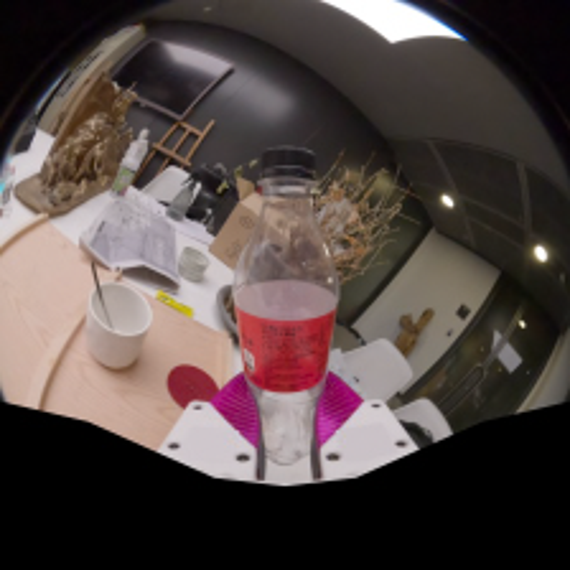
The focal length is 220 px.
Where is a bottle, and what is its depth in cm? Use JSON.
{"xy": [286, 281], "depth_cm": 8.4}
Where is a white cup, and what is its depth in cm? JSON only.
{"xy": [128, 314], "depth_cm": 25.1}
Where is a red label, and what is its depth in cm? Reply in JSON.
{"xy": [276, 354], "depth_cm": 9.3}
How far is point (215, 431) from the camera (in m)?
0.074
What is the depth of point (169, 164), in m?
1.827
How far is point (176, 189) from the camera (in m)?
1.436
